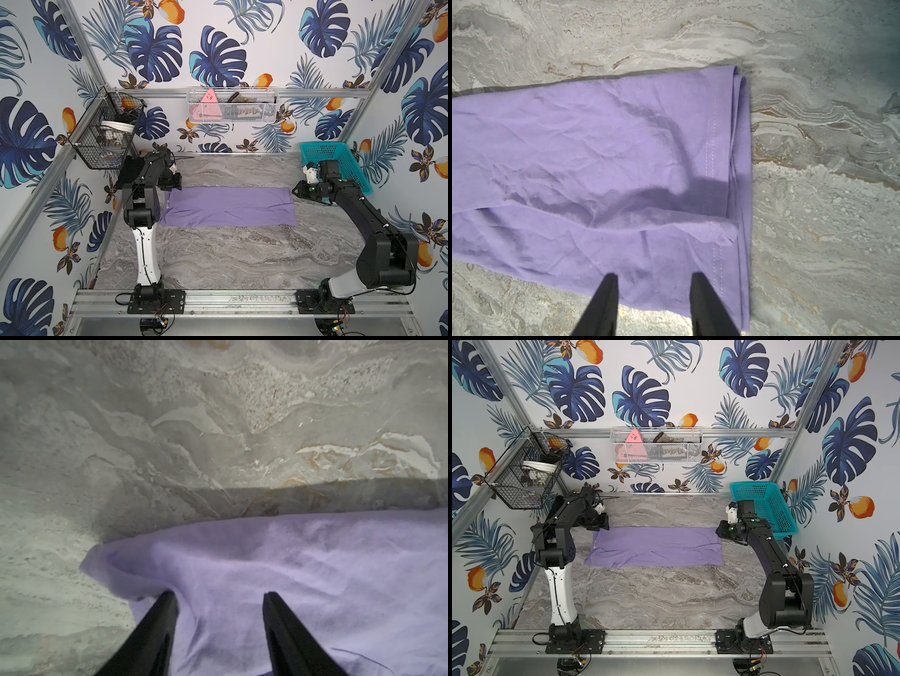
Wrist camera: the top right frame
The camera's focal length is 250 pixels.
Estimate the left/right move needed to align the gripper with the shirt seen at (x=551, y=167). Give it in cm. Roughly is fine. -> 13 cm to the left
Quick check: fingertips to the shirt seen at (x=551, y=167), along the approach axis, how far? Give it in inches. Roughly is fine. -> about 8 in
